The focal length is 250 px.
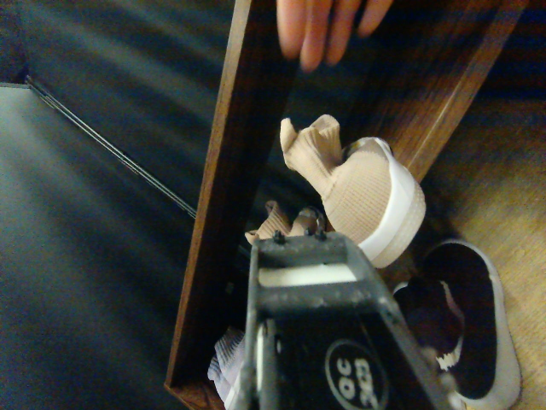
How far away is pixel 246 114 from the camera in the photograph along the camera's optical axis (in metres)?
0.217

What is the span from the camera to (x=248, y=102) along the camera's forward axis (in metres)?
0.210

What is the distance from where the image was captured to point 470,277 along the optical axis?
0.660 feet

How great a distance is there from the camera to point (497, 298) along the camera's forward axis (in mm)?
178

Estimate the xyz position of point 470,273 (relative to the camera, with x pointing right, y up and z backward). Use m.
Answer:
(0.171, -0.070, -0.202)

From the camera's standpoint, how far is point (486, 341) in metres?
0.171

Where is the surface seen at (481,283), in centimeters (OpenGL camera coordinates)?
(17.0, -7.3, -19.1)

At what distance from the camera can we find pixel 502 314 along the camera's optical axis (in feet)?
0.564

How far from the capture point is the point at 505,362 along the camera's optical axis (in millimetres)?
158

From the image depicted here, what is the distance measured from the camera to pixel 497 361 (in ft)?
0.530

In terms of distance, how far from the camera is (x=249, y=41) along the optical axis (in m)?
0.180
